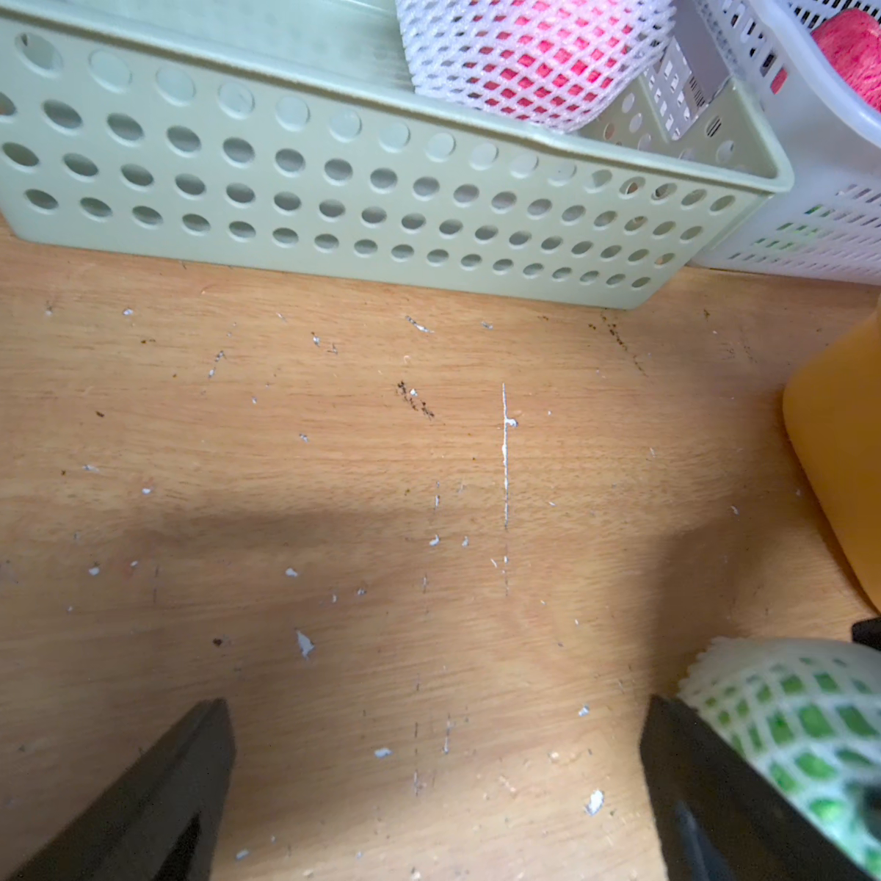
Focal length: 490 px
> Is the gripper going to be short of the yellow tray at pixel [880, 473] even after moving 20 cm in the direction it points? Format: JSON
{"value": false}
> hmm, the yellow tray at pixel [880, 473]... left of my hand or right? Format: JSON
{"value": "right"}
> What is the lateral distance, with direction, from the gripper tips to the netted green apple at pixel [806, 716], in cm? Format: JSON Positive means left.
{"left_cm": -9.8}
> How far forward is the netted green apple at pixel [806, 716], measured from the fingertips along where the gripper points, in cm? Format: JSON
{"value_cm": 2.3}
